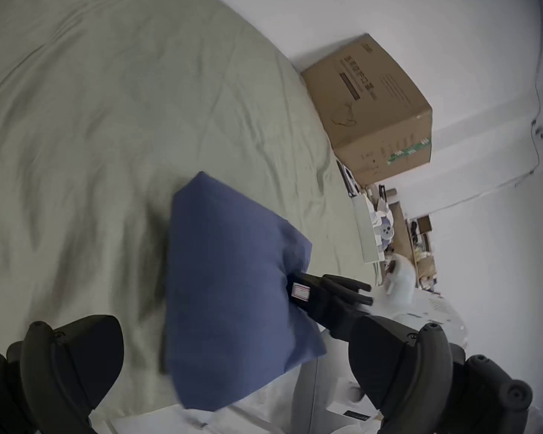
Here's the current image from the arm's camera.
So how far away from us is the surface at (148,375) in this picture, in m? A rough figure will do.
0.11 m
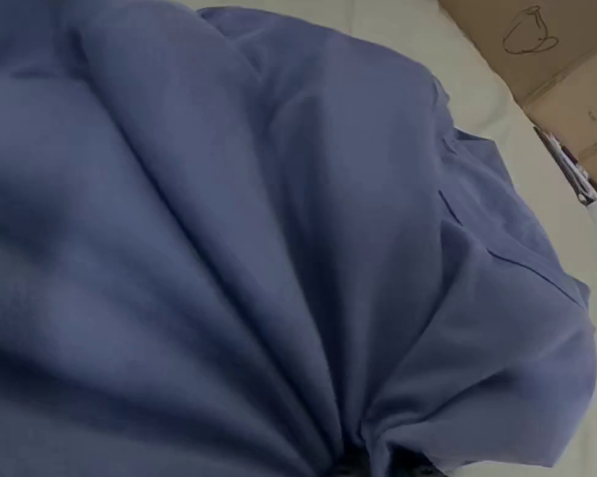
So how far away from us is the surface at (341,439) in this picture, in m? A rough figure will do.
0.09 m
